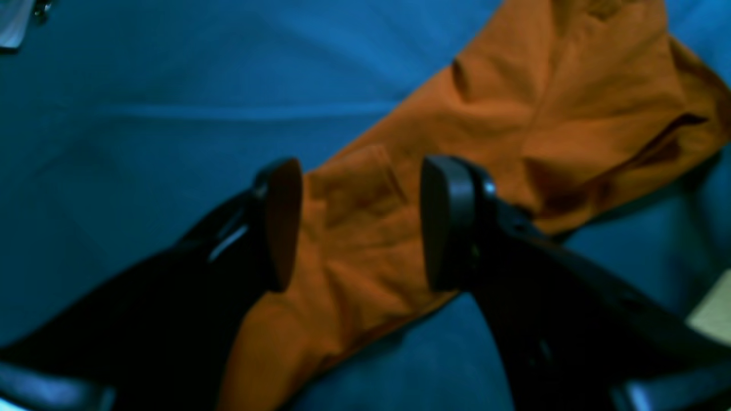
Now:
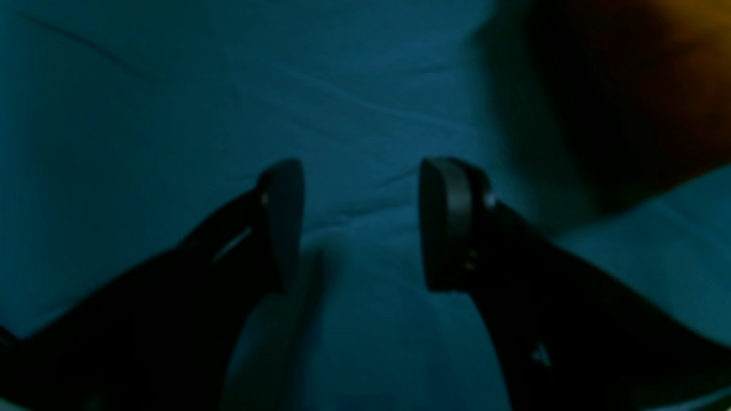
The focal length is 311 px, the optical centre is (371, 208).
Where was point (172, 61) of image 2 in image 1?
hidden
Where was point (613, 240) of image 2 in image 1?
[433, 332]
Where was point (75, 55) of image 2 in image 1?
[18, 316]
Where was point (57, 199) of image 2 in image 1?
out of view
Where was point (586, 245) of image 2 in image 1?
[418, 341]
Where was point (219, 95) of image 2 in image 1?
hidden
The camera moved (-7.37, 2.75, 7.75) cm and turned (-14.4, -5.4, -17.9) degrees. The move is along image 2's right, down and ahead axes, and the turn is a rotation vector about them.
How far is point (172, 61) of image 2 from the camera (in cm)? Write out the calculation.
Same point in image 1: hidden, so can't triangulate
Depth by eye ≈ 17.0 cm
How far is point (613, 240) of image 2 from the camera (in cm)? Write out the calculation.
Same point in image 1: (433, 332)
Lens distortion: small
With the camera's turn undone = (433, 332) rotated by (14.4, 5.4, 17.9) degrees = (431, 267)
Disparity in x = 431 - 613 = -182 px
Pixels from centre = 431 - 371 = 60 px
Depth = (focal length · move right - pixels from centre · move ahead) / disparity = (311 · (-7.37) - 60 · 7.75) / (-182) = (-2292.07 - 465) / (-182) = -2757.07 / (-182) = 15.1 cm
